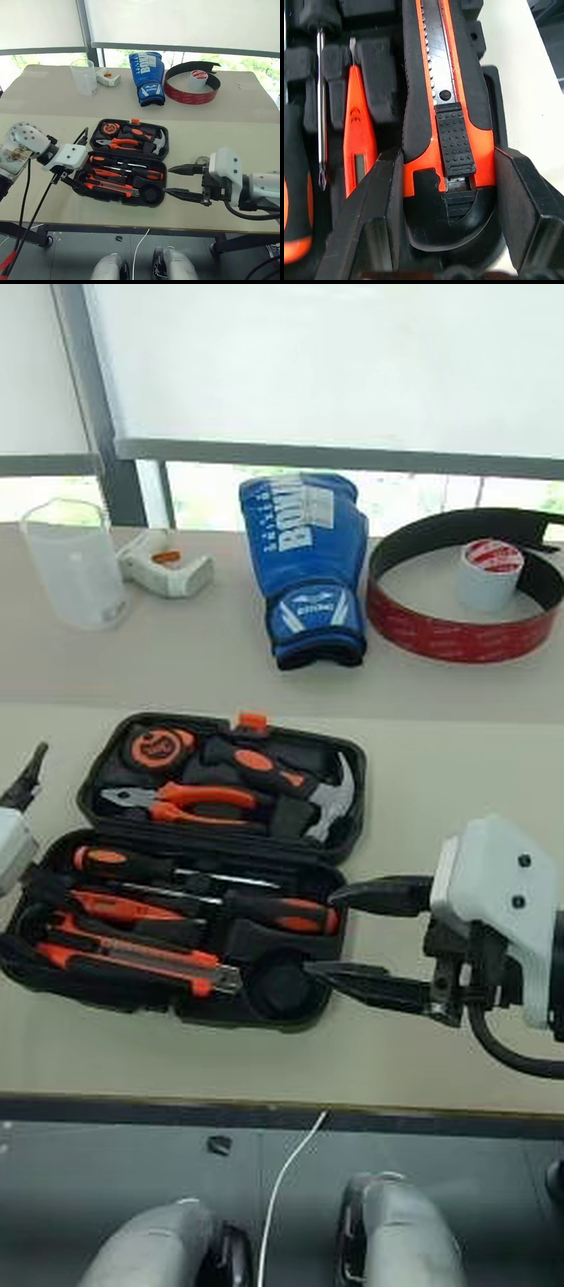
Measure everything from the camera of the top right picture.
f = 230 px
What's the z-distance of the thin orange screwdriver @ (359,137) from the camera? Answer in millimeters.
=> 113 millimeters
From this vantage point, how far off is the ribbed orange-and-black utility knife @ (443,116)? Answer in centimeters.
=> 10.0 centimeters
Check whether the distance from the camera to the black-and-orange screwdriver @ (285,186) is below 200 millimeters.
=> Yes
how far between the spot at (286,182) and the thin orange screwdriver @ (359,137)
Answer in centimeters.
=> 4.1 centimeters
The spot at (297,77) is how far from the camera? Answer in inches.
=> 5.0 inches
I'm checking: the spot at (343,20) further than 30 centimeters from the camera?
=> No
